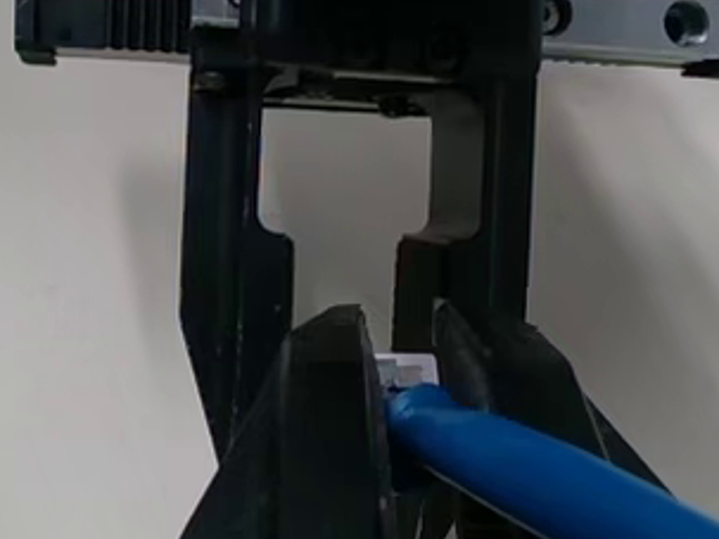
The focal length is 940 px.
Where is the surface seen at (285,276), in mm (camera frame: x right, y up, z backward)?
(-10, -1, -127)

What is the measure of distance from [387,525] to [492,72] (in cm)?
7.1

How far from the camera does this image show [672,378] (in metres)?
0.195

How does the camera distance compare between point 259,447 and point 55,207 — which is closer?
point 259,447

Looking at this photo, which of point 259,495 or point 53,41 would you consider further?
point 53,41

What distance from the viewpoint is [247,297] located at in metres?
0.123

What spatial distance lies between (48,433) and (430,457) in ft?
0.368

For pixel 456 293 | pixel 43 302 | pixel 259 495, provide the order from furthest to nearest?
pixel 43 302
pixel 456 293
pixel 259 495

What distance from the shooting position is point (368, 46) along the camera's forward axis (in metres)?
0.114

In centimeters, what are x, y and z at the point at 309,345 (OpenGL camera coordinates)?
(-0.4, -0.7, -8.2)

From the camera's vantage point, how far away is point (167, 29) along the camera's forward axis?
13.0cm

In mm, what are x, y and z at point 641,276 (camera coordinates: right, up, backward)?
(61, -1, -206)

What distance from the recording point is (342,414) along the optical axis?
73mm

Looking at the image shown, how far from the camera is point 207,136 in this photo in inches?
4.75

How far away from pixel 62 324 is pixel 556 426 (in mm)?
127

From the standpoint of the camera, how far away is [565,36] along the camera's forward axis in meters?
0.130

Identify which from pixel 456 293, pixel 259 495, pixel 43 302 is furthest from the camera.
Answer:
pixel 43 302

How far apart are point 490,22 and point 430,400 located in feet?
0.188

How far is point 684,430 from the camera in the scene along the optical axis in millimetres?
189

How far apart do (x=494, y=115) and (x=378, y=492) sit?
0.068 metres

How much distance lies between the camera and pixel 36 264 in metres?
0.184
